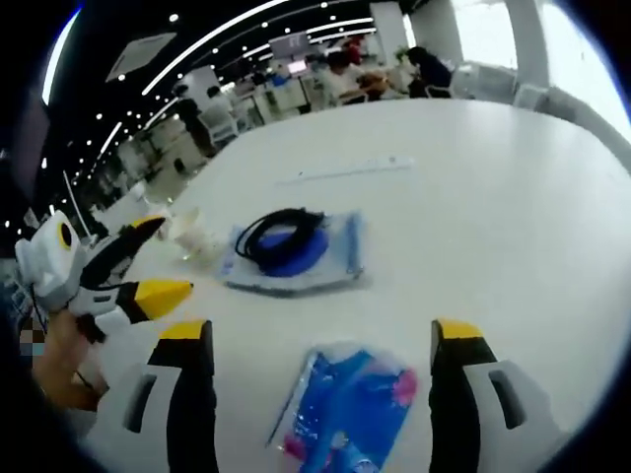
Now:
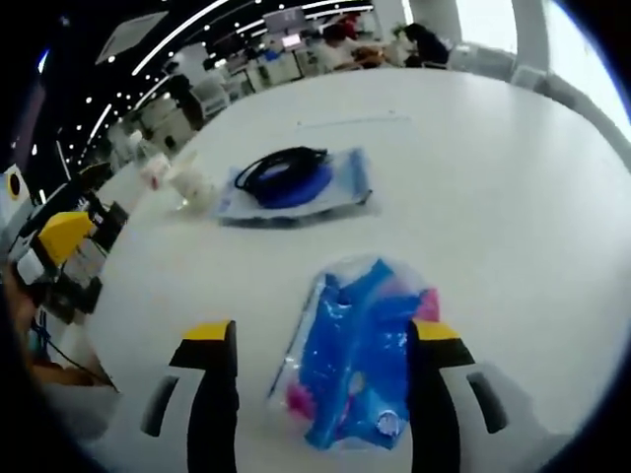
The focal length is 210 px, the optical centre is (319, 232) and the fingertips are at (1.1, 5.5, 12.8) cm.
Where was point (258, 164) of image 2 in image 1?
[259, 223]
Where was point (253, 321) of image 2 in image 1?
[251, 387]
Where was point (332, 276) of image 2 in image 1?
[323, 354]
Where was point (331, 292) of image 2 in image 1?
[322, 365]
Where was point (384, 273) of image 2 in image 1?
[368, 358]
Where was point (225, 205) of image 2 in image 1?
[227, 268]
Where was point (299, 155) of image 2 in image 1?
[297, 218]
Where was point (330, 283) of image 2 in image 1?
[322, 357]
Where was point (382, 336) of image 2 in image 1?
[366, 403]
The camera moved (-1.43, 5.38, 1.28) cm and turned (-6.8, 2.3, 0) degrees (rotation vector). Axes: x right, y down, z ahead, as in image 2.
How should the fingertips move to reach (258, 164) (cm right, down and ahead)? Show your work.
Match in image 1: (259, 223)
Lens distortion: too large to triangulate
Estimated depth ≈ 30.8 cm
Right of the camera ≈ -9.6 cm
Down from the camera ≈ -10.8 cm
Offset = (right, down, depth) - fingertips = (-9.6, -10.8, 30.8) - (1.1, 5.5, 12.8) = (-10.7, -16.3, 18.0) cm
Would closing now pinch that exact spot? no
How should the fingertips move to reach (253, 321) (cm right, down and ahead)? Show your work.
Match in image 1: (251, 387)
Lens distortion: too large to triangulate
Estimated depth ≈ 17.1 cm
Right of the camera ≈ -6.0 cm
Down from the camera ≈ 8.1 cm
Offset = (right, down, depth) - fingertips = (-6.0, 8.1, 17.1) - (1.1, 5.5, 12.8) = (-7.1, 2.6, 4.3) cm
Would closing now pinch that exact spot? no
